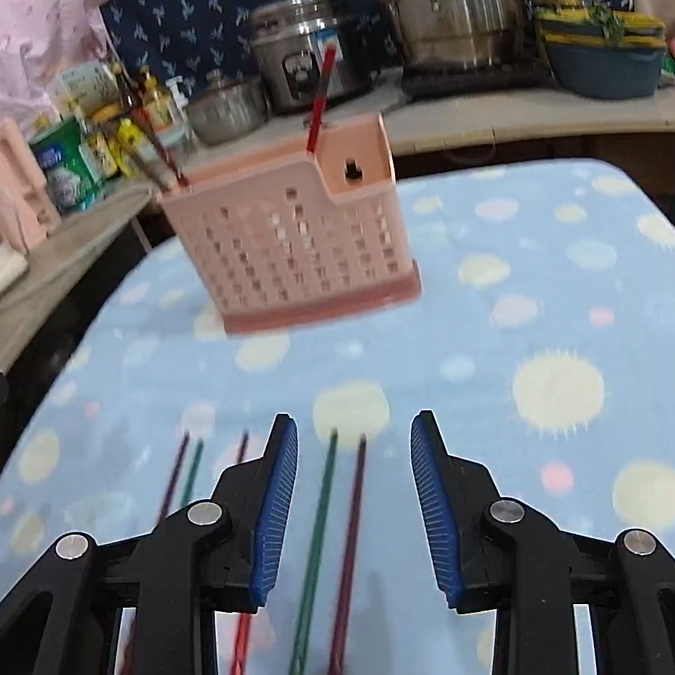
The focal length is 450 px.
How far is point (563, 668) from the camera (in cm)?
4.0
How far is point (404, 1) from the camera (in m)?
0.656
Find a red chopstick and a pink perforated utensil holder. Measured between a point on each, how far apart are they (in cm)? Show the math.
Red chopstick: at (344, 613), depth ≈ 19.8 cm
Pink perforated utensil holder: at (287, 234), depth ≈ 34.2 cm
Offset across the image ≈ 22.4 cm
Depth offset = 34.2 - 19.8 = 14.4 cm
Straight-line distance = √(offset across the image² + depth offset²) = √(22.4² + 14.4²) = 26.6 cm
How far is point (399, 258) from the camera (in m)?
0.362
